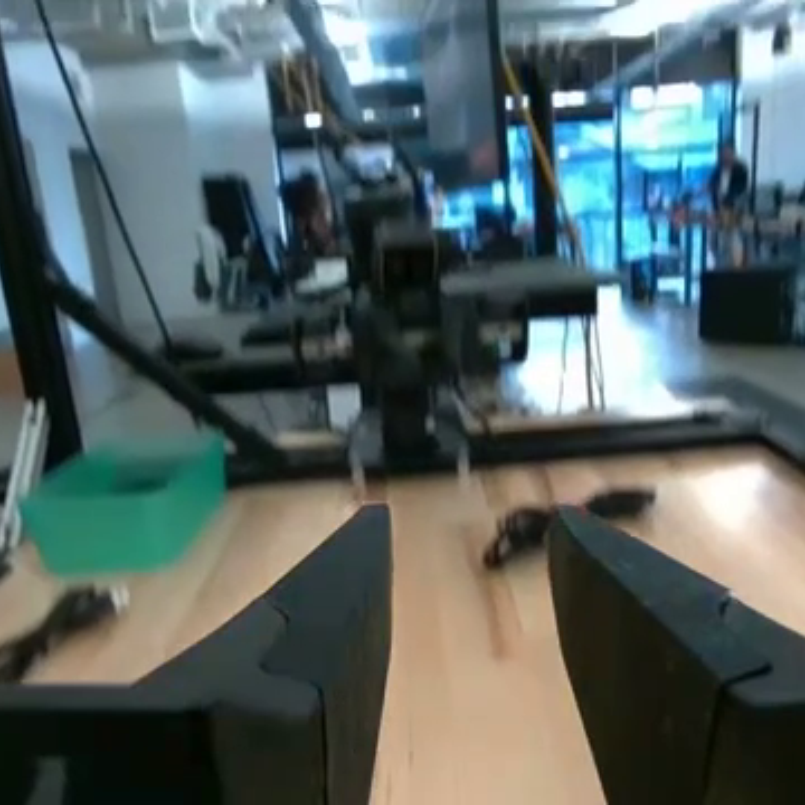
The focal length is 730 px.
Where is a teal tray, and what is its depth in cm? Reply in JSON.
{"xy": [126, 502], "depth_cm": 56.2}
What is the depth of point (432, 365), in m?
0.553
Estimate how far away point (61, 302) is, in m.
0.712
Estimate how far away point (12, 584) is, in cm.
58.2
